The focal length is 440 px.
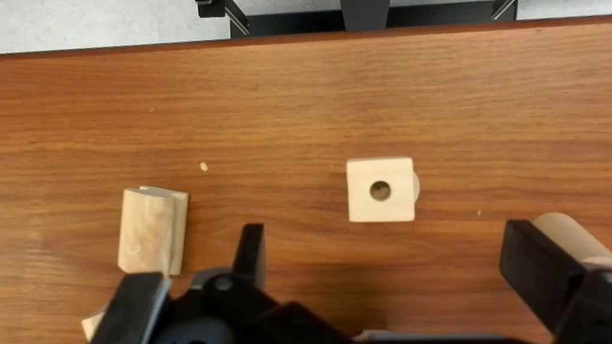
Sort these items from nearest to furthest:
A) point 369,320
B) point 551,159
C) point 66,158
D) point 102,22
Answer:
point 551,159
point 369,320
point 66,158
point 102,22

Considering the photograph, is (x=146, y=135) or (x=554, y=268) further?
(x=146, y=135)

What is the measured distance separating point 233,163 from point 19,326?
0.193 metres

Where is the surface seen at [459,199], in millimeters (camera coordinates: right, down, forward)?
(91, 16, 258)

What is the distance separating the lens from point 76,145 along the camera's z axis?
0.951ft

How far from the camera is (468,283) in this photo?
0.857 ft

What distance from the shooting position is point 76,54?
28.8cm

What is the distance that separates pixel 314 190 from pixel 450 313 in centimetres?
11.2

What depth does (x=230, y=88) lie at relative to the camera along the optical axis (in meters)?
0.273

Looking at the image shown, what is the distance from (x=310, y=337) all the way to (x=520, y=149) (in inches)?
8.34

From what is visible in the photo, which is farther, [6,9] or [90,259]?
[6,9]

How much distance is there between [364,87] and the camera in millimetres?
262

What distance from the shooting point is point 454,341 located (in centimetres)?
9.4

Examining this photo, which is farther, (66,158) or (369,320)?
(66,158)

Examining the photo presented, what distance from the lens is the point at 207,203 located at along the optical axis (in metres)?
0.279

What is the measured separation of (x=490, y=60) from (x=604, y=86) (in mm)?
64

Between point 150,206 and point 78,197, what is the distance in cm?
7.5

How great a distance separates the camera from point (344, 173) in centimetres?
26.6

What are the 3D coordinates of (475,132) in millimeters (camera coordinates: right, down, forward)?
(99, -23, 255)

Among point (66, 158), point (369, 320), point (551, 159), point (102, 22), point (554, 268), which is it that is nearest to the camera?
point (554, 268)

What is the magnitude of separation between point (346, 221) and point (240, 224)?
0.066 m

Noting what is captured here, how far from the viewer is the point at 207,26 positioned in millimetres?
1066

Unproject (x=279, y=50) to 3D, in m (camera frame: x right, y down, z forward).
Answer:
(-0.016, -0.073, 0.268)
